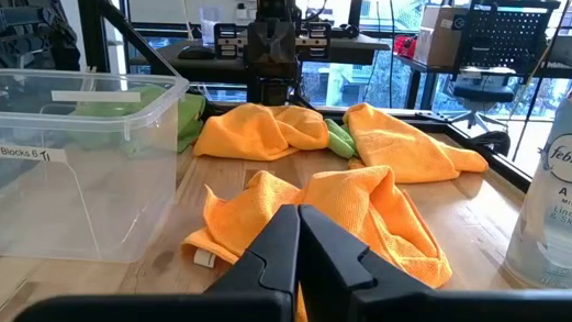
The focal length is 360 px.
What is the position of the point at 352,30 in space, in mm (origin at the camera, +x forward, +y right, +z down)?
(1238, 229, -450)

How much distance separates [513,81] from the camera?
309.8 centimetres

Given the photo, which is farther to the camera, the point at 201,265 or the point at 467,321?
the point at 201,265

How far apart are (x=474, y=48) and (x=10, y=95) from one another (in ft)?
8.064

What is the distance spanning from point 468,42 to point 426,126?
1.801 m

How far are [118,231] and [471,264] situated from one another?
0.351m

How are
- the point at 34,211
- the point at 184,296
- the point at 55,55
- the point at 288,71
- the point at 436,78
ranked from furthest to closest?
the point at 436,78 > the point at 55,55 > the point at 288,71 > the point at 34,211 > the point at 184,296

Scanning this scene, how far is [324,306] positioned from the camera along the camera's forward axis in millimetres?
75

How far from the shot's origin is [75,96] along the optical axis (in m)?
0.416

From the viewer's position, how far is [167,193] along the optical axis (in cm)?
41.7

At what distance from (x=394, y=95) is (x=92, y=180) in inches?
129.85

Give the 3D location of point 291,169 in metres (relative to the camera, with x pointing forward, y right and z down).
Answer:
(0.553, 0.008, 0.013)

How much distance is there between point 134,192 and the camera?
307 millimetres

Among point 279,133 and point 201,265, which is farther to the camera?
point 279,133

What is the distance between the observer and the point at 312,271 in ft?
0.275

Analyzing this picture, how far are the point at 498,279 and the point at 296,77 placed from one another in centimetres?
51.6

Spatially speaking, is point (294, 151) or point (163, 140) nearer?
point (163, 140)

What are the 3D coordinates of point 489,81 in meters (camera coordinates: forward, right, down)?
(3.176, 1.759, -0.688)

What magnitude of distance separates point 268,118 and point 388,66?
113.46 inches

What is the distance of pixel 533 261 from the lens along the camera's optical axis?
343mm

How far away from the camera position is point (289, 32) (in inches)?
20.77

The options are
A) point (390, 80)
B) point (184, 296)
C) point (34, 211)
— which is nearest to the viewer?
point (184, 296)

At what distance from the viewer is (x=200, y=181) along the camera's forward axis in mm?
500
